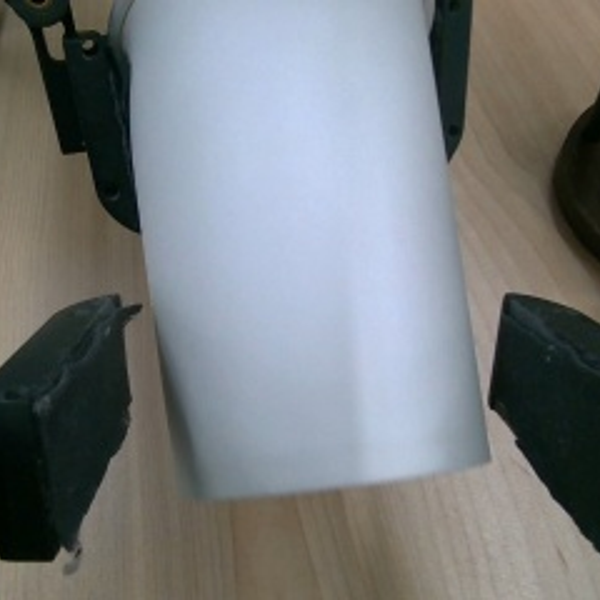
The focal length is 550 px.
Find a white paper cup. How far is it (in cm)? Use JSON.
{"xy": [301, 243], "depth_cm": 8.7}
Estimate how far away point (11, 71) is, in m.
0.301
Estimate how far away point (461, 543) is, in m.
0.156
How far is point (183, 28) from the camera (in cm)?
9.4
